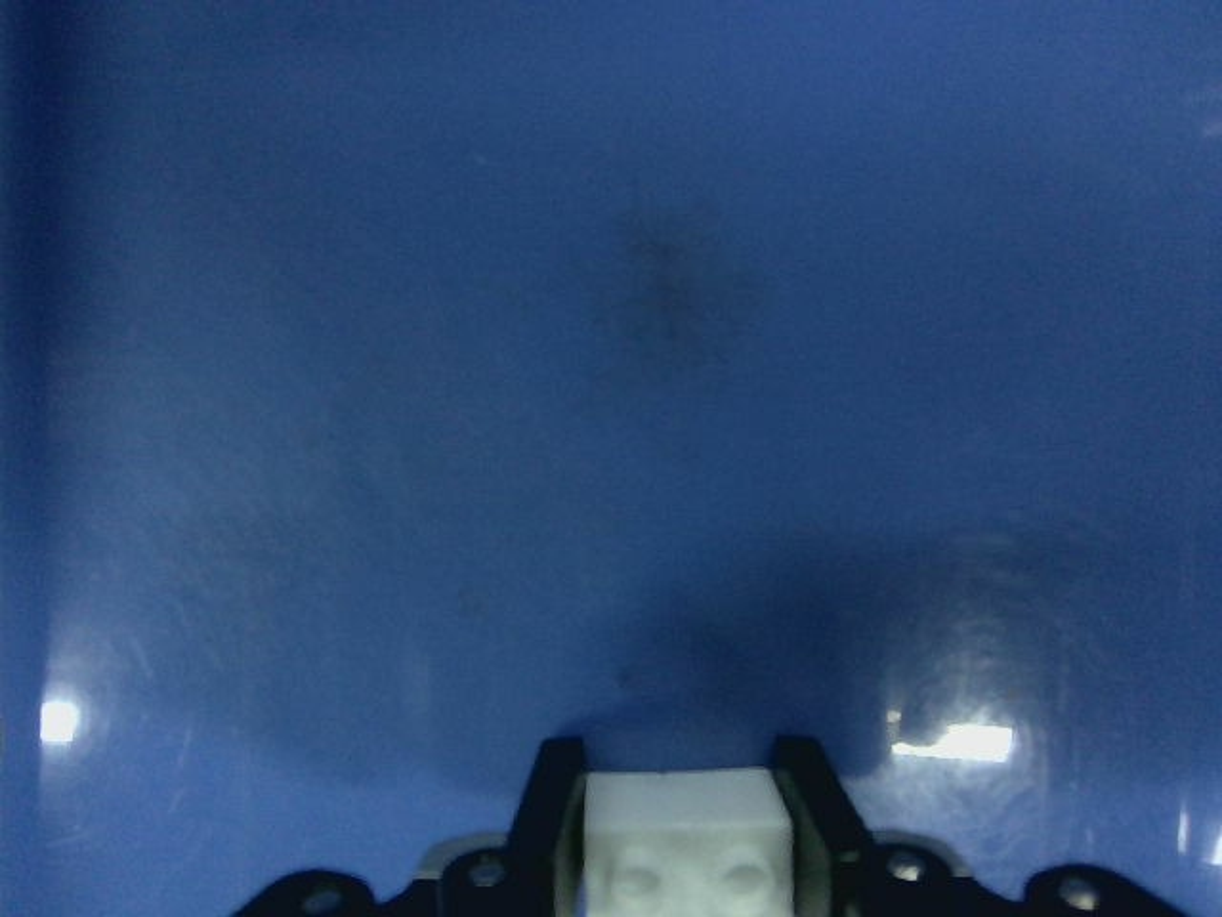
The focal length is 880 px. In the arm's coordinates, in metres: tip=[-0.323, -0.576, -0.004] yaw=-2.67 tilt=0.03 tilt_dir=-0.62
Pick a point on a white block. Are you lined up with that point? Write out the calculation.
White block: pixel (684, 847)
Spot straight below the gripper: (684, 779)
Offset right in the picture: about -0.002 m
Offset up in the picture: about -0.001 m
Picture right, in the arm's axes = (cos(yaw), sin(yaw)) = (cos(-2.67), sin(-2.67)) = (-0.891, -0.454)
Picture up, in the arm's axes = (-sin(yaw), cos(yaw)) = (0.454, -0.891)
Move = offset right * picture right + offset up * picture up = -0.002 * (-0.891, -0.454) + (-0.001) * (0.454, -0.891) = (0.001, 0.002) m
New position = tip + move = (-0.323, -0.576) + (0.001, 0.002) = (-0.322, -0.574) m
Length of the move = sqrt(0.001^2 + 0.002^2) = 0.002 m
Lined up (within 0.02 m)? 0.002 < 0.02, so yes
